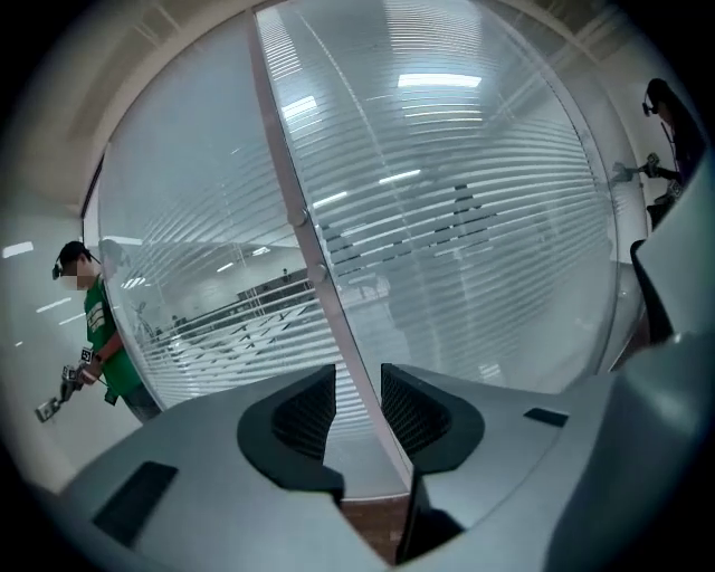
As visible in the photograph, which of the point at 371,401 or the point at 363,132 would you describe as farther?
the point at 371,401

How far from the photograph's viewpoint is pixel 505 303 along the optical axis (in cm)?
29.6

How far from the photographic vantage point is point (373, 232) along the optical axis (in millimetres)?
283

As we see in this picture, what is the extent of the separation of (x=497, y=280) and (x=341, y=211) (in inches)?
13.40

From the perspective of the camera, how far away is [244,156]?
255 mm

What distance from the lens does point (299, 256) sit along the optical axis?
0.952ft

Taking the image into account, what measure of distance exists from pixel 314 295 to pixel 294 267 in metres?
0.063

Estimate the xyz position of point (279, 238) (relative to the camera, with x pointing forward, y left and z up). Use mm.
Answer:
(283, 138, 84)

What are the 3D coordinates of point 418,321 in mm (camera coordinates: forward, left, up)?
(309, -120, -70)

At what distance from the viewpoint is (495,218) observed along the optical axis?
266 mm

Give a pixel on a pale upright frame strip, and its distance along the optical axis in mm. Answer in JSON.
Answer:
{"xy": [296, 200], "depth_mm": 268}

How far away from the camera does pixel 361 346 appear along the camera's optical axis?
0.322 metres

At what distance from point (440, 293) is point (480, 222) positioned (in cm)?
16.0

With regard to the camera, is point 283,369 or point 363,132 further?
point 283,369

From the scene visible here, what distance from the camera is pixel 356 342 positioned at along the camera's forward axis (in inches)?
12.60

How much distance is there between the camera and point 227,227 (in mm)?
282

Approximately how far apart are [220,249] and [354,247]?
0.280m
